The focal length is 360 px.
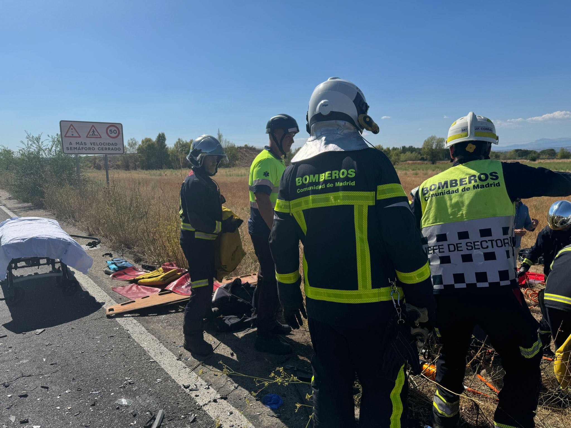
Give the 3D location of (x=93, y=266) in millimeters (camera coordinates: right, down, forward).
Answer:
(-3646, 1004, 6836)

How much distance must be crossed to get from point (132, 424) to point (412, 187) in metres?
23.6

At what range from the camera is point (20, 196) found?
16328mm

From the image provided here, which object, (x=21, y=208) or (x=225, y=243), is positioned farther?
(x=21, y=208)

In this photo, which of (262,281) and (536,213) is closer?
(262,281)

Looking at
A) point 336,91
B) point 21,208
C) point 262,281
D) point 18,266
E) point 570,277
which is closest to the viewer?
point 336,91

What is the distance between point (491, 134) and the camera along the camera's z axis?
2.50 metres

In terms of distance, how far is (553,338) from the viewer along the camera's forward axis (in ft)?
9.81

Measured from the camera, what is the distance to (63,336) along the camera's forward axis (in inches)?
164

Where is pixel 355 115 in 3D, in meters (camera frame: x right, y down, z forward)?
(0.40, -0.56, 2.05)

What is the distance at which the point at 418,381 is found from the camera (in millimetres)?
3090

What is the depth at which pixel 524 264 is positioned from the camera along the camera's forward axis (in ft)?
15.7

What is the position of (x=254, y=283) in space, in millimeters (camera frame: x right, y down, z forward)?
(-473, 1067, 5520)

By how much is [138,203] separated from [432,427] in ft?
28.2

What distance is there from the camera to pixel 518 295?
2.26 meters

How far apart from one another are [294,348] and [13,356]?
293 centimetres

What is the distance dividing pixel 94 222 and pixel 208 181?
7.26m

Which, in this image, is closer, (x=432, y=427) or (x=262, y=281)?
(x=432, y=427)

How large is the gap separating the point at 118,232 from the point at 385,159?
308 inches

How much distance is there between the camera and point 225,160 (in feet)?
14.2

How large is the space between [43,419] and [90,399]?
34 cm

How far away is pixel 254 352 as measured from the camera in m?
3.79

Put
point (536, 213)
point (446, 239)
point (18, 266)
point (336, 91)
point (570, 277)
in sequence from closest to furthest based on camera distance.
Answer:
point (336, 91), point (446, 239), point (570, 277), point (18, 266), point (536, 213)
